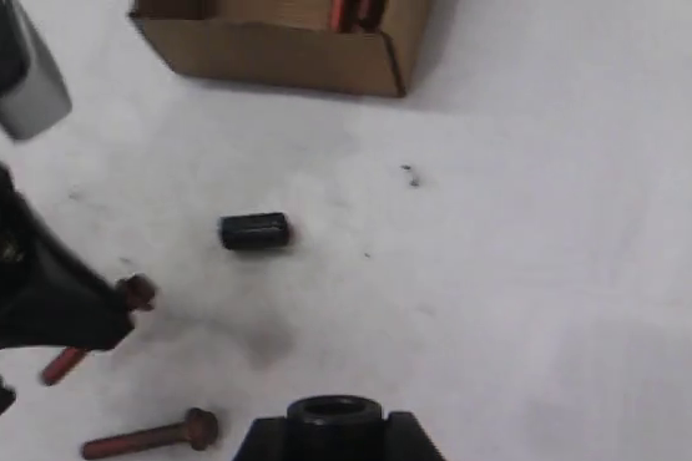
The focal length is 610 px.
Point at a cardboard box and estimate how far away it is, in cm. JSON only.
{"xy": [276, 42], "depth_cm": 30.1}
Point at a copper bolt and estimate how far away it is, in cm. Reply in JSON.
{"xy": [197, 430], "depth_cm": 28.0}
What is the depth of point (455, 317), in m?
0.276
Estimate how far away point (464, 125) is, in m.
0.300
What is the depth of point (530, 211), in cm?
28.1
